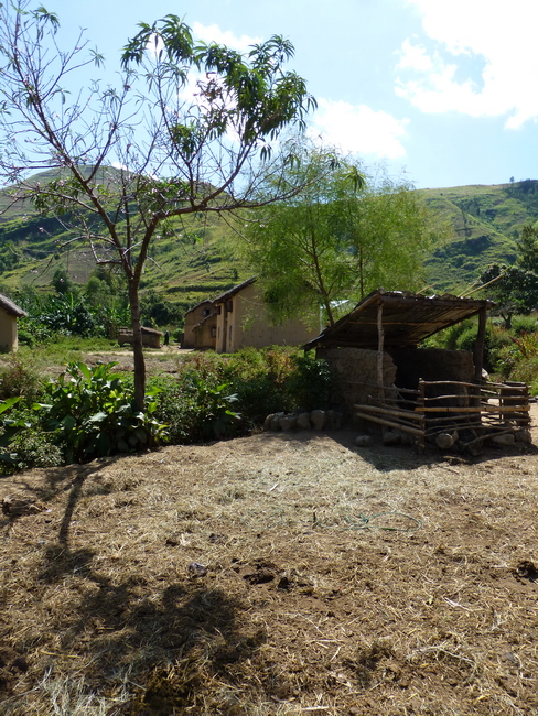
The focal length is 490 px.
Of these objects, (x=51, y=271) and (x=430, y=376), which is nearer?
(x=51, y=271)

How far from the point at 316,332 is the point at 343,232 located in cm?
1058

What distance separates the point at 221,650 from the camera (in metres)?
2.54

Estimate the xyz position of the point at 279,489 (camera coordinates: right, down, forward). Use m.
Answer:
(0.11, 1.36, 5.08)

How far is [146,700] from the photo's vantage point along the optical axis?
7.32 feet

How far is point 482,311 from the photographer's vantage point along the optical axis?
348 inches

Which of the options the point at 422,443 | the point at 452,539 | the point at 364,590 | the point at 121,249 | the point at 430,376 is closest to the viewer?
the point at 364,590

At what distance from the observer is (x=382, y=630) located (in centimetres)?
273

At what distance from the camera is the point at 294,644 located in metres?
2.60

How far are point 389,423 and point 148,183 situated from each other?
183 inches

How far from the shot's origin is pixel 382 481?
17.9 feet

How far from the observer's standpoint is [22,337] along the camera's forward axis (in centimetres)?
2502

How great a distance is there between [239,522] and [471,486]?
8.76ft

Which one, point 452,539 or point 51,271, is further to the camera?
point 51,271

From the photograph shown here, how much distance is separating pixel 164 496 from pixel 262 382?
4.23m

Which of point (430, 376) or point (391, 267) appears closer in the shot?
point (430, 376)

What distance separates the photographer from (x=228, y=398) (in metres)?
7.53

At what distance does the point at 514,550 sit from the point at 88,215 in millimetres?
7090

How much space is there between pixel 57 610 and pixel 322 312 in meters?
11.8

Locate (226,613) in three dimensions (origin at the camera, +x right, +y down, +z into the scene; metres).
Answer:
(-0.25, 1.49, 2.88)

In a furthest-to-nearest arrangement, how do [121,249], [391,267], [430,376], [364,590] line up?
[391,267] > [430,376] > [121,249] > [364,590]

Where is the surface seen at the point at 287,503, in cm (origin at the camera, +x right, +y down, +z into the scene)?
(17, 138, 464)

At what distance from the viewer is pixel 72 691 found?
7.46ft
